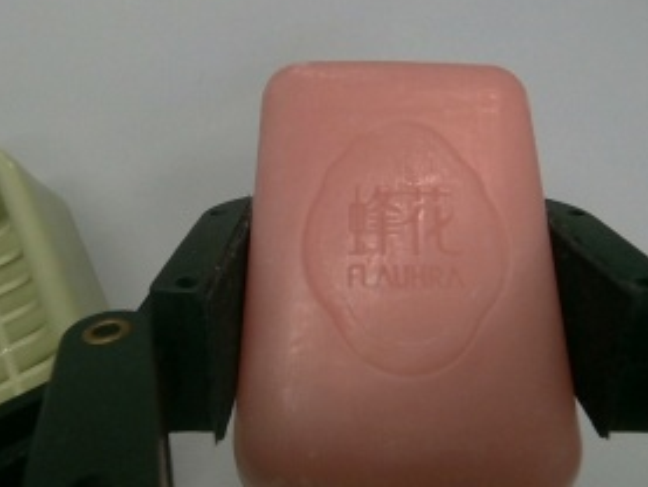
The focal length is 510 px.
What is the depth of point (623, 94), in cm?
21.7
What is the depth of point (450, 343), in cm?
7.4
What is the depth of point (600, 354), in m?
0.073
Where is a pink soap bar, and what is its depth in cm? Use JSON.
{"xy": [408, 378], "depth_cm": 7.2}
